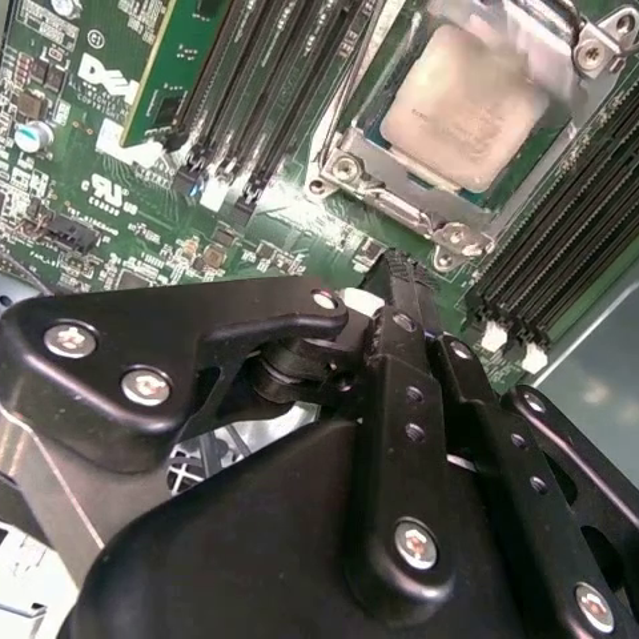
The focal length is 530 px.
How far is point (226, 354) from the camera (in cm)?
9.2
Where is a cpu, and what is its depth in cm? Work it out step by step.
Pixel: (470, 112)
Edge pixels: (408, 75), (520, 147)
Apparent size = sqrt((520 - 408)^2 + (147 - 75)^2) = 133 px
Actual size ≈ 4.3 cm
Distance = focal length * actual size / apparent size = 530 * 4.3 / 133 = 17.1 cm
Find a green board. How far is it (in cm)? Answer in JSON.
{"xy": [84, 185], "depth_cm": 18.9}
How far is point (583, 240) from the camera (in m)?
0.20
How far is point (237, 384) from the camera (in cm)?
10.6
